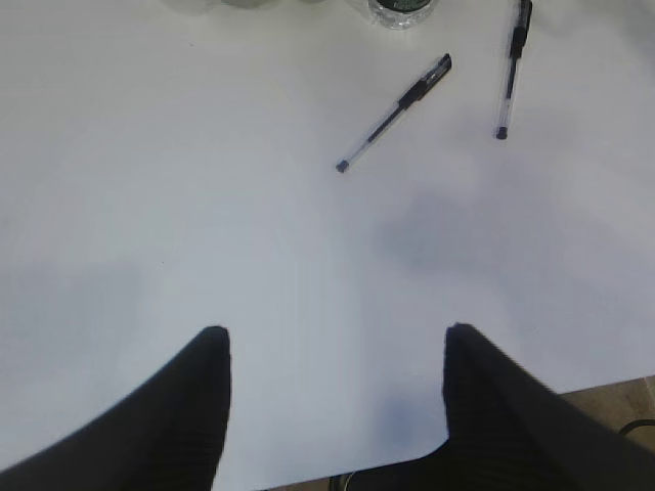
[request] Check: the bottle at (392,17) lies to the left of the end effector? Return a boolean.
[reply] False
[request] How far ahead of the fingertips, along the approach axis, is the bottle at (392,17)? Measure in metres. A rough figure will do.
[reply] 0.39
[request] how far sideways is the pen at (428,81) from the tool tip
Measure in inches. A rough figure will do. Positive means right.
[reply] 3
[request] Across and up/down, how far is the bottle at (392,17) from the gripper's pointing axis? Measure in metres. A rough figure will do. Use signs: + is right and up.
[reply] [0.05, 0.09]
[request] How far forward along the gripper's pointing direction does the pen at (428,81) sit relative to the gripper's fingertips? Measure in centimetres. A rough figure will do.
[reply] 37
